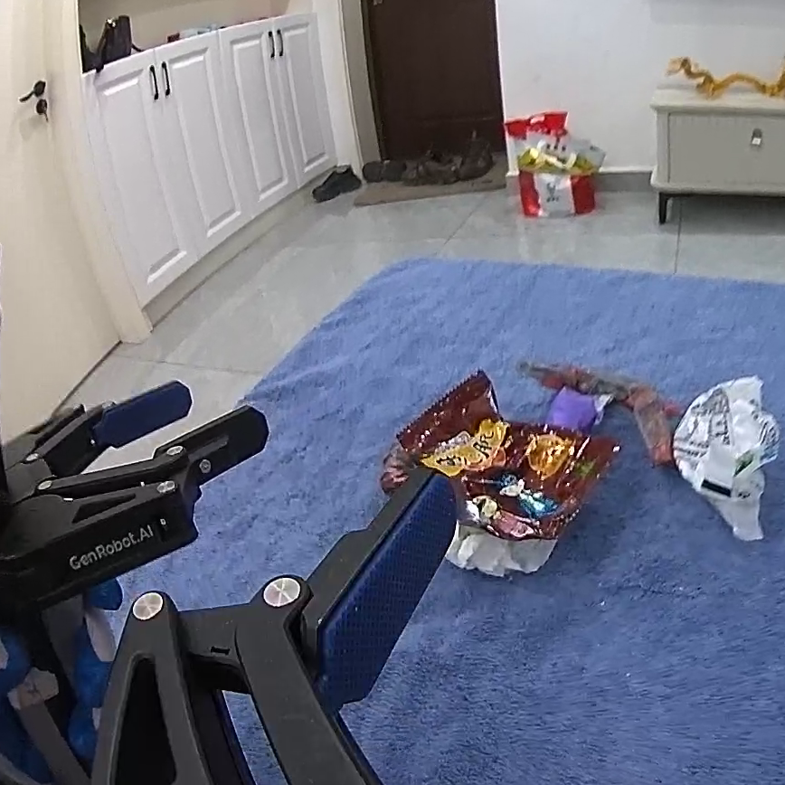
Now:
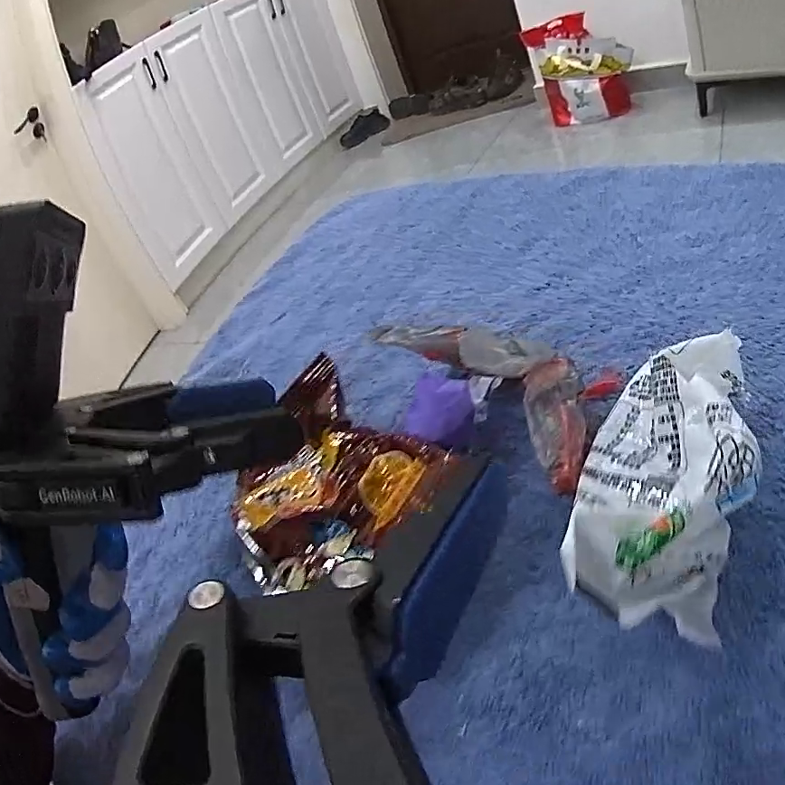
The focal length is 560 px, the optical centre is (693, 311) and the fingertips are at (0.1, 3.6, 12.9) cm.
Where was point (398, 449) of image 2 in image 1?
[552, 433]
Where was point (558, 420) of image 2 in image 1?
[655, 422]
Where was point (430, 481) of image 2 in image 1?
[580, 453]
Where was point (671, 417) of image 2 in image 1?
[724, 422]
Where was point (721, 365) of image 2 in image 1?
[750, 397]
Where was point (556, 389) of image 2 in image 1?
[652, 405]
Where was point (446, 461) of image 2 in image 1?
[587, 443]
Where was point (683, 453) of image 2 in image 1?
[732, 440]
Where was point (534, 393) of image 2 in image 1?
[639, 406]
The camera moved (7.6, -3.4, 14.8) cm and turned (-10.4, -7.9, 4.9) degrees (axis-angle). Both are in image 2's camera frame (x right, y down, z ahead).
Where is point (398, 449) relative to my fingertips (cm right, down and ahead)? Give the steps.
Match in image 1: (552, 433)
Lens distortion: too large to triangulate
Depth: about 18.5 cm
Right of the camera: about -11.1 cm
Down from the camera: about 5.2 cm
From the fingertips = (right, down, depth) - fingertips = (-11.1, 5.2, 18.5) - (0.1, 3.6, 12.9) = (-11.2, 1.6, 5.6) cm
Between the fingers? no
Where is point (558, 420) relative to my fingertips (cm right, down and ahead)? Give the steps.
Match in image 1: (655, 422)
Lens distortion: small
With the camera's turn undone = (655, 422) rotated by (10.4, 7.9, -4.9) degrees = (738, 318)
Disparity in x = 738 - 558 = 180 px
Pixels from centre = 738 - 693 = 45 px
Depth = (focal length * move right - pixels from centre * move ahead) / disparity = (560 * 7.6 - 45 * 14.8) / 180 = (4256 - 666) / 180 = 3590 / 180 = 19.9 cm
Right of the camera: about -5.0 cm
Down from the camera: about 4.0 cm
From the fingertips = (right, down, depth) - fingertips = (-5.0, 4.0, 19.9) - (0.1, 3.6, 12.9) = (-5.1, 0.4, 7.0) cm
Between the fingers? no
